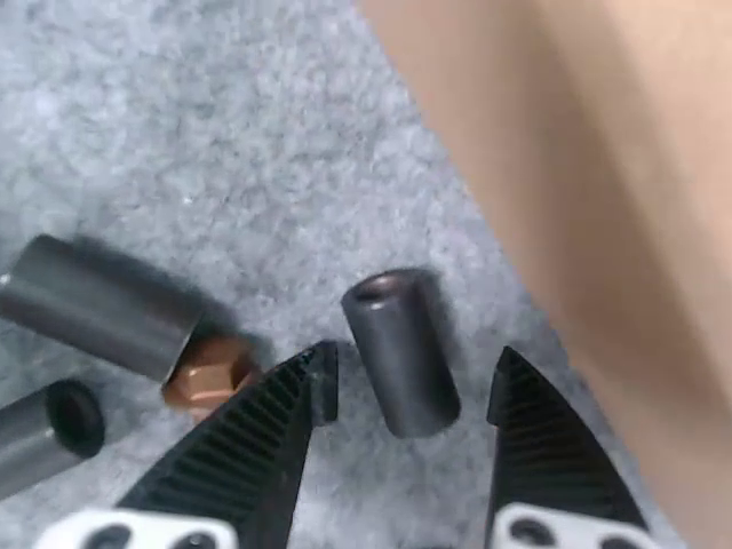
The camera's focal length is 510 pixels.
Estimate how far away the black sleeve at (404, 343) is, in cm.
11.4
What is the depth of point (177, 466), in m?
0.087
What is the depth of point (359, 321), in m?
0.109
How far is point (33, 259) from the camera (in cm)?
9.4
